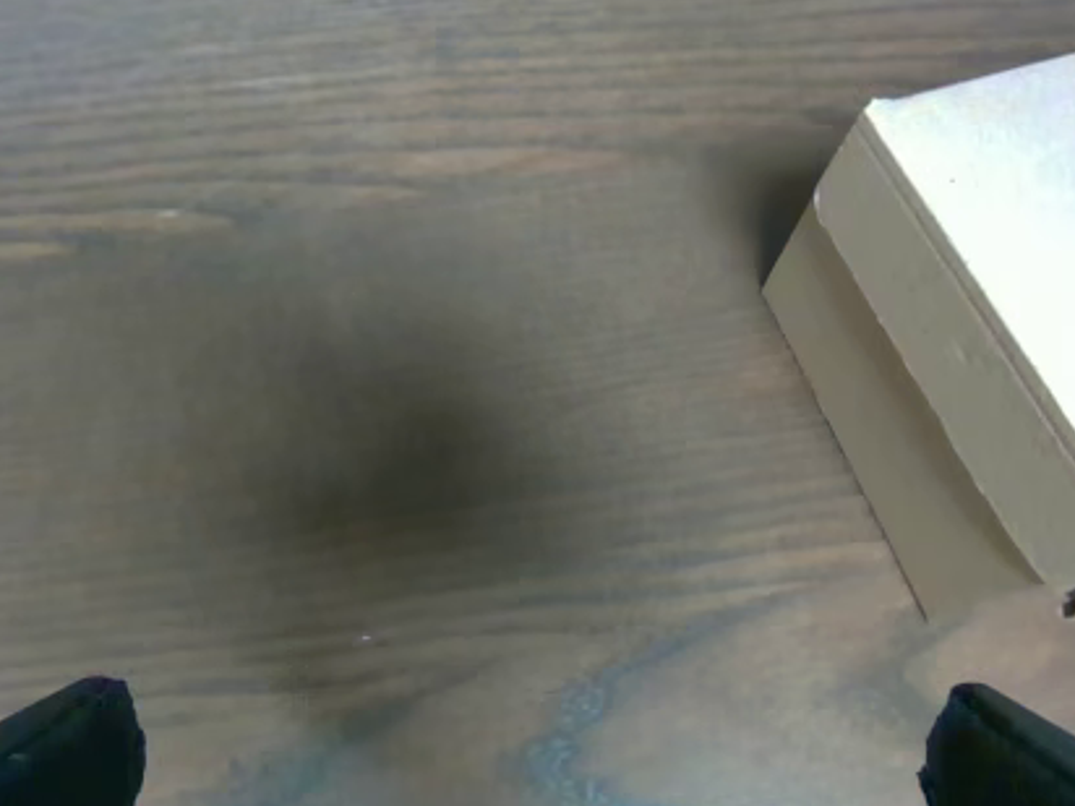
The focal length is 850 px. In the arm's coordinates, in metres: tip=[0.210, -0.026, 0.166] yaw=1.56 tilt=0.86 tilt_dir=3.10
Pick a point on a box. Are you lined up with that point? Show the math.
Box: pixel (1060, 288)
Spot straight below the gripper: (498, 766)
Offset right in the image ≈ 0.135 m
Offset up in the image ≈ 0.108 m
Image right, in the arm's axes = (cos(yaw), sin(yaw)) = (cos(1.56), sin(1.56)) = (0.011, 1.000)
Image up, in the arm's axes = (-sin(yaw), cos(yaw)) = (-1.000, 0.011)
Move = offset right × image right + offset up × image up = 0.135 × (0.011, 1.000) + 0.108 × (-1.000, 0.011) = (-0.107, 0.136) m
New position = tip + move = (0.210, -0.026) + (-0.107, 0.136) = (0.103, 0.110) m
Distance to move = √((-0.107)² + 0.136²) = 0.173 m
Lined up (within 0.02 m)? 0.173 ≥ 0.02, so no
